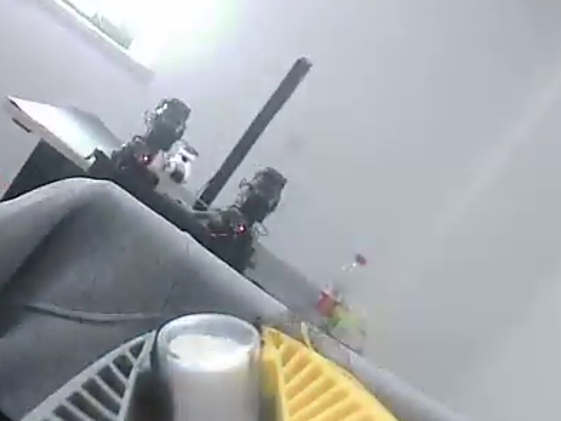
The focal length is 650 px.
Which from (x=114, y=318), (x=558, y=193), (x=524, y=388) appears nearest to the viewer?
(x=114, y=318)

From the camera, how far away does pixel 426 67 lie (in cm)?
179.4

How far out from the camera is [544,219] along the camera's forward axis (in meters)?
1.507

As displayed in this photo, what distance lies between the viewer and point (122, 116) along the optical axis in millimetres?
1807

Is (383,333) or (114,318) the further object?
(383,333)

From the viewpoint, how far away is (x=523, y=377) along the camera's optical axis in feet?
4.057

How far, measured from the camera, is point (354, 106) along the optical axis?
70.83 inches

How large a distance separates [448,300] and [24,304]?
1502 millimetres

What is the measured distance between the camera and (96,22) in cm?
179.6

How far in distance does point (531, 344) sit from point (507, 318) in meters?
0.117

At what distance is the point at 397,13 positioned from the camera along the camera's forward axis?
1789 millimetres

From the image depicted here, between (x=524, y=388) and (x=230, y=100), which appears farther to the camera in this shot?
(x=230, y=100)

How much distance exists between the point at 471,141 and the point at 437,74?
0.204 metres

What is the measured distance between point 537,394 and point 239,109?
104.5 cm

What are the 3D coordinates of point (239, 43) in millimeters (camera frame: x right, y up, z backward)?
(-115, 460, -1797)

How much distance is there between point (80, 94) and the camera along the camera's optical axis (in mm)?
1805

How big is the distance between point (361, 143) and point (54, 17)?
921mm

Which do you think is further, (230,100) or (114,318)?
(230,100)

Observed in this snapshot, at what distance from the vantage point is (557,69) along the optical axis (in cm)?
178.3

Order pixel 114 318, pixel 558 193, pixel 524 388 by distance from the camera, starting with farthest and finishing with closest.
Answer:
pixel 558 193 > pixel 524 388 > pixel 114 318

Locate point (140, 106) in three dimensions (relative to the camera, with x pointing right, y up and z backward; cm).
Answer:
(-39.2, 29.2, -180.5)

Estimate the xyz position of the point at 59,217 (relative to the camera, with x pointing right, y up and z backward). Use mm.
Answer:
(-150, -5, -434)

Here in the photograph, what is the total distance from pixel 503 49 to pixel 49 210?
63.12 inches
